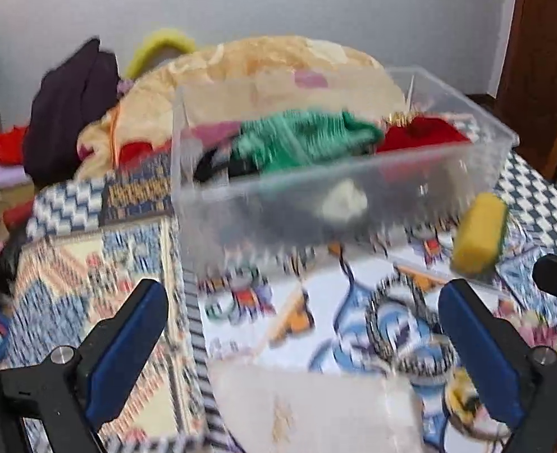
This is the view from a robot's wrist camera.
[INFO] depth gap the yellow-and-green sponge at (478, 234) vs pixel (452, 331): 10.5cm
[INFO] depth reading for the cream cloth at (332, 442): 13.6cm
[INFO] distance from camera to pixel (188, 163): 21.2cm
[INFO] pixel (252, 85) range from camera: 30.1cm
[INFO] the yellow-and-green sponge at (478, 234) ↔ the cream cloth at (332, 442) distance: 15.7cm
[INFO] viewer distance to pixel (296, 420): 14.5cm
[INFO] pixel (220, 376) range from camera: 17.2cm
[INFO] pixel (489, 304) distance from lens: 20.0cm
